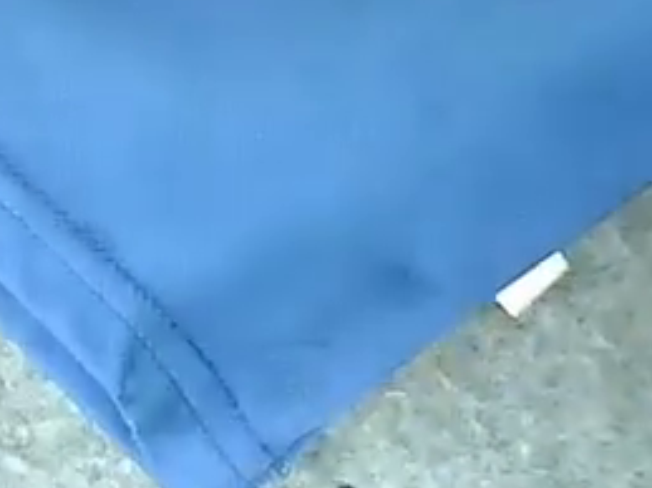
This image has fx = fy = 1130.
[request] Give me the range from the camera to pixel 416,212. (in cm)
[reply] 20.4 cm
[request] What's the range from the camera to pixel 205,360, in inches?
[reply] 8.0 in
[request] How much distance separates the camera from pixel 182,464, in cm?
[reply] 20.5 cm
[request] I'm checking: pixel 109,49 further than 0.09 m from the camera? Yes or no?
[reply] Yes
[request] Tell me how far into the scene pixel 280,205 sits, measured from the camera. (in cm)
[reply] 20.1 cm
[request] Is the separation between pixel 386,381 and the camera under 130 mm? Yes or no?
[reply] No
